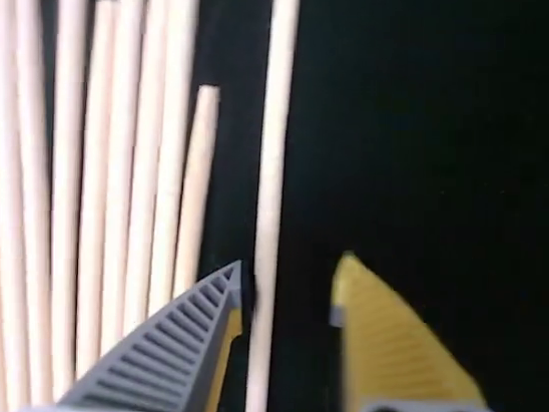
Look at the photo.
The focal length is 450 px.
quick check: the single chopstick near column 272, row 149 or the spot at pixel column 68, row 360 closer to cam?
The single chopstick near column 272, row 149 is closer to the camera.
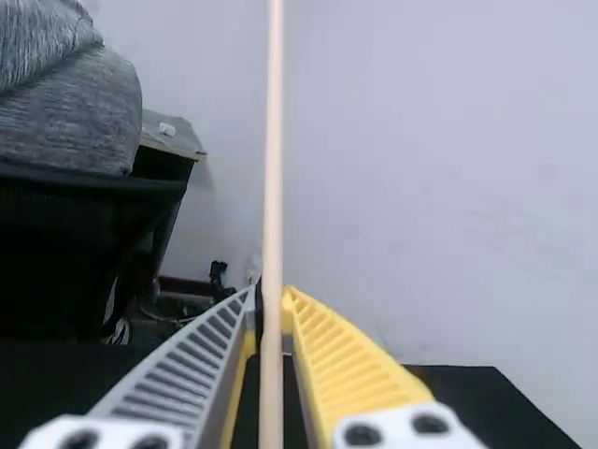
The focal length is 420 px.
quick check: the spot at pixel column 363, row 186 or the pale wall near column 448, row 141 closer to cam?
The pale wall near column 448, row 141 is closer to the camera.
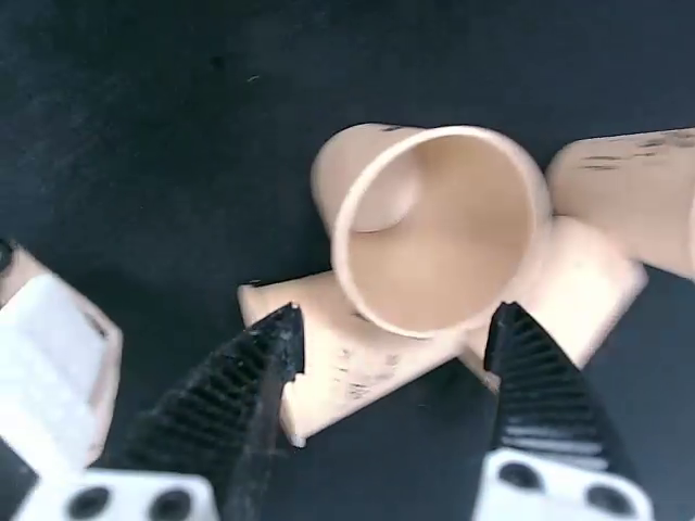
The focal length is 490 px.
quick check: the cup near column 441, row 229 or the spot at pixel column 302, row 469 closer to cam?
The cup near column 441, row 229 is closer to the camera.
